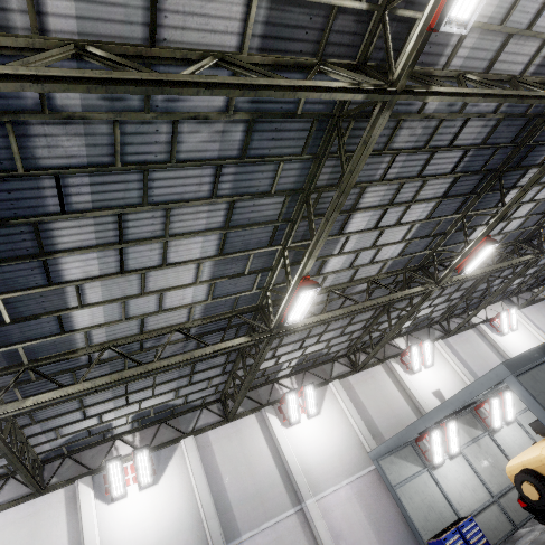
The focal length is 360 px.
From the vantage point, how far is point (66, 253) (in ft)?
21.7

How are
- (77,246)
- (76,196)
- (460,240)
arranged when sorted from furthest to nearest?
(460,240)
(77,246)
(76,196)

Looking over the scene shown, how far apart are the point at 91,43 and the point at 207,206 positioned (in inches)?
147

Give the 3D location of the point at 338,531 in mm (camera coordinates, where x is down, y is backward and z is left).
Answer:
(10109, -15498, -2495)

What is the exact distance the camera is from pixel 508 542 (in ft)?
48.5

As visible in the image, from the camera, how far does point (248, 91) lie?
458 cm

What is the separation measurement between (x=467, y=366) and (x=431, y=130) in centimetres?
1812

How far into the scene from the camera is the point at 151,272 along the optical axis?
8.30m

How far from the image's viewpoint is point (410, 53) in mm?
5487

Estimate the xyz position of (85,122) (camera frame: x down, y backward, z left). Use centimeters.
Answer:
(-227, -499, 283)

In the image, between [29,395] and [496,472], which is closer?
[29,395]

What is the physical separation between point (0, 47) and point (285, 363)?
1609 centimetres

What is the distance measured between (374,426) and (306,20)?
59.3 ft

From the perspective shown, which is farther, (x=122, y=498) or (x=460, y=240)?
(x=460, y=240)

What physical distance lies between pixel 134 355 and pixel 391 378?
48.7 ft

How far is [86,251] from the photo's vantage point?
6.81 metres

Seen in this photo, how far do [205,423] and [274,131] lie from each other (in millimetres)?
13939

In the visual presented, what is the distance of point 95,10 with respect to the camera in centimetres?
401

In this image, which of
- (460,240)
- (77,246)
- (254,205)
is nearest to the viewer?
(77,246)

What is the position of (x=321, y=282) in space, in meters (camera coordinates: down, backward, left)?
(0.29, -12.71, -1.64)

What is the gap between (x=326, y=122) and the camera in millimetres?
7190

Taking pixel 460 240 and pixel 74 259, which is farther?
pixel 460 240

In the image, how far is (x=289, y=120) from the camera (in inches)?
264
